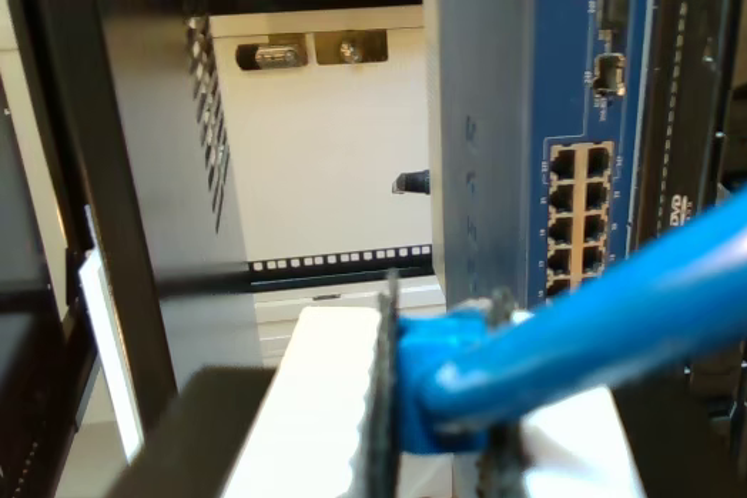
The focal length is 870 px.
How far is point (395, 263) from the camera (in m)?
1.112
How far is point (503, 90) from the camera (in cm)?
37.0
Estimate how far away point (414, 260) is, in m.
1.116
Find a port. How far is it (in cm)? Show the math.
Pixel: (609, 63)
Endpoints: (609, 54), (609, 94)
Size in pixels = 94 - 54 = 40 px
Actual size ≈ 1.5 cm
Depth = focal length × actual size / size in pixels = 870 × 1.5 / 40 = 32.6 cm
